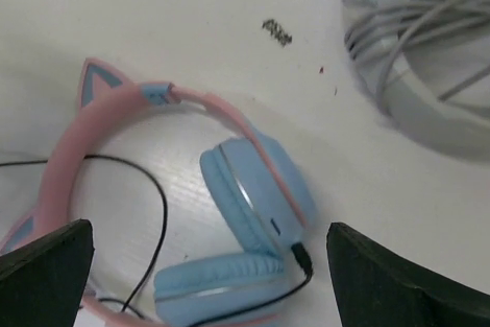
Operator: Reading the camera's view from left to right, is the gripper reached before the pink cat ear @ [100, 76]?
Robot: No.
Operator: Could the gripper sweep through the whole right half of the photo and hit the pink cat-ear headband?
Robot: No.
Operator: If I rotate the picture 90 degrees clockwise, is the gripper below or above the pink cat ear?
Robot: Below.
